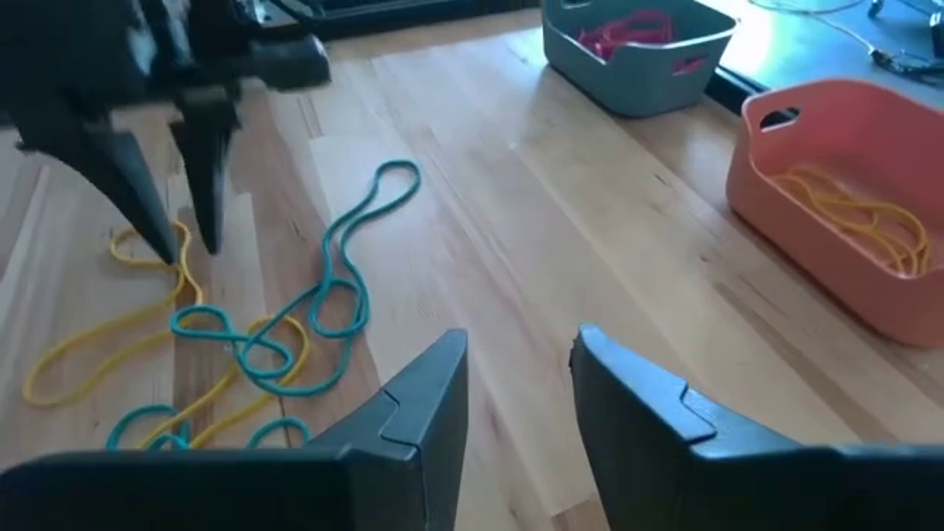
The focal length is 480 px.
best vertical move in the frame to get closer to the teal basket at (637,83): up
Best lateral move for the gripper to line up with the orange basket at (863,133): right.
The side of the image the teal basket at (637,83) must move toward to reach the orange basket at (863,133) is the right.
